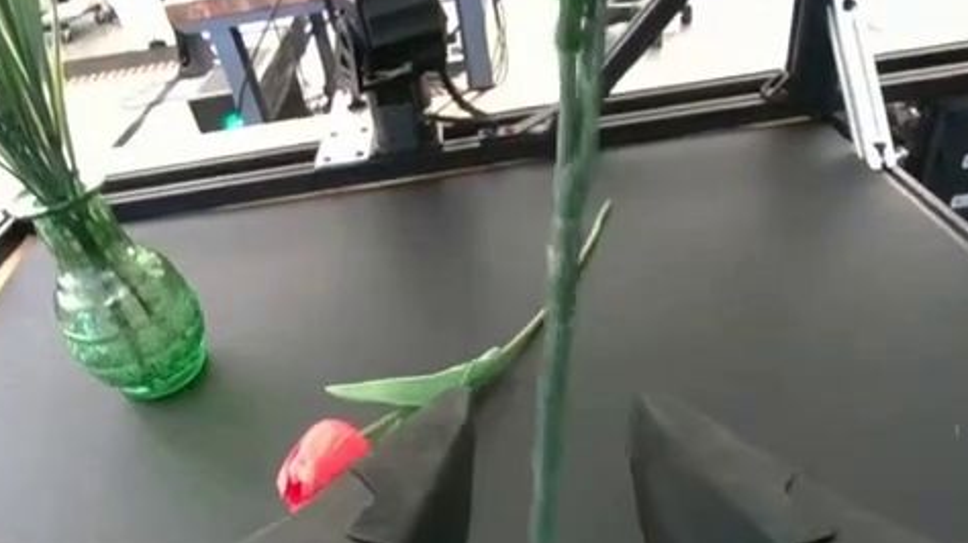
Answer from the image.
**If the next step is backing off from the vase, which way, right or left in the camera image, should the gripper head?**
right

**For someone facing the lens head-on, which arm, left or right, would have to reach across their body to touch the vase?**
left

